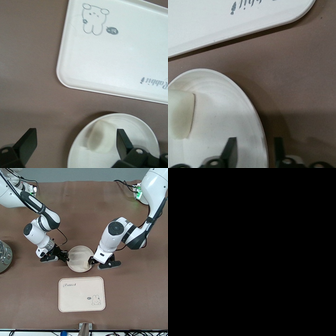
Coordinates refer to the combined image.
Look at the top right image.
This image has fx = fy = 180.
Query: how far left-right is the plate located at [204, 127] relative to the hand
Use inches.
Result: 2.6 inches left
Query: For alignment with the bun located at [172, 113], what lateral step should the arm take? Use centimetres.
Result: 10.1 centimetres left
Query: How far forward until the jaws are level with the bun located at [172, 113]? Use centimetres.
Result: 5.4 centimetres
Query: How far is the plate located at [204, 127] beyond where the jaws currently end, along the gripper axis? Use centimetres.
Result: 6.0 centimetres
